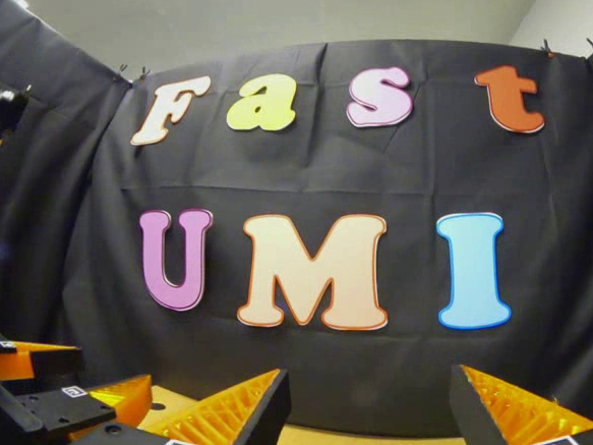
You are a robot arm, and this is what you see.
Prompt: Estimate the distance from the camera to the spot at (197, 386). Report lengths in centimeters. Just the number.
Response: 77.6

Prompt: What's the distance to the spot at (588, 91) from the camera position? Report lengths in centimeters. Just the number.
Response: 63.3

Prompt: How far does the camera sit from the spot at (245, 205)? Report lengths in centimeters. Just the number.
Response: 84.2

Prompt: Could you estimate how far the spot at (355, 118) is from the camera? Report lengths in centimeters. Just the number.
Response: 85.9

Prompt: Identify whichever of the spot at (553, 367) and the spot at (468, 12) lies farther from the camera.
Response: spot at (468, 12)

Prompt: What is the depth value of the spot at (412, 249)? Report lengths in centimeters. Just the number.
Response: 71.2

